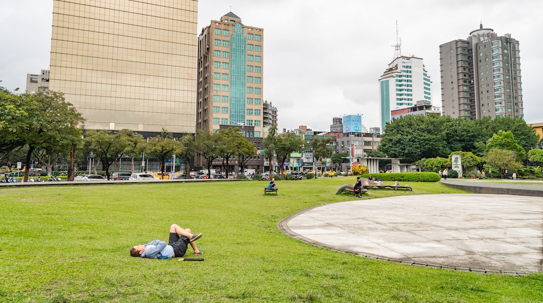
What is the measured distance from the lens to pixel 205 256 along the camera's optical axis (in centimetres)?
690

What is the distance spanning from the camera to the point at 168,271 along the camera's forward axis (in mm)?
5711

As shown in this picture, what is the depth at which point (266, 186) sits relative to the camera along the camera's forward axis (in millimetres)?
31250

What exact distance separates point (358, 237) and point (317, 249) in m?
2.05

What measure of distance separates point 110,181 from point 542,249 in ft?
107

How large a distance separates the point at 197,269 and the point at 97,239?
350 centimetres

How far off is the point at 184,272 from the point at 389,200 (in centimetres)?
1899

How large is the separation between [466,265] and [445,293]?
87.8 inches

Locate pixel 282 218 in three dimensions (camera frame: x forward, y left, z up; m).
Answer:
(14.06, -0.49, -2.91)

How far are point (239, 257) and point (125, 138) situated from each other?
150ft

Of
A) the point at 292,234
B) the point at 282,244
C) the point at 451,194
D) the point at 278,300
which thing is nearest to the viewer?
the point at 278,300

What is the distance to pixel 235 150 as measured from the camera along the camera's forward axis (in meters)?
51.5

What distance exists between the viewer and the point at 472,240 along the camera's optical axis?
9352 mm

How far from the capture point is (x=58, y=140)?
1192 inches

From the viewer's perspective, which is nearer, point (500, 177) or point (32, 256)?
point (32, 256)

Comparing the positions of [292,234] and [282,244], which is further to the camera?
[292,234]

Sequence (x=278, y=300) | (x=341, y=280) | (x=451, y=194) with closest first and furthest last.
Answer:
(x=278, y=300) → (x=341, y=280) → (x=451, y=194)

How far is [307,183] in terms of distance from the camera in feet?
118

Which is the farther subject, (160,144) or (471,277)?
(160,144)

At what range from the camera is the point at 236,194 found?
75.0ft

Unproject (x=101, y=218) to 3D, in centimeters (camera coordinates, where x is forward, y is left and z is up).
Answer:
(1067, 565, -222)

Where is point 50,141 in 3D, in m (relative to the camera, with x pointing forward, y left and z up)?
(30.88, 21.16, 0.93)

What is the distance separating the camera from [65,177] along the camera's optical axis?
53.7 m
